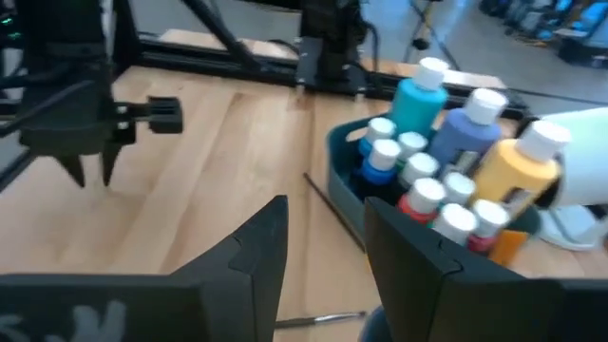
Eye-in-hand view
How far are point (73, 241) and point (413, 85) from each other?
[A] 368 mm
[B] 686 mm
A

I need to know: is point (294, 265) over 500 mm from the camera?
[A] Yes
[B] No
B

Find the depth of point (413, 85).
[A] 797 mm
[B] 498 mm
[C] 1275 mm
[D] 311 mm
D

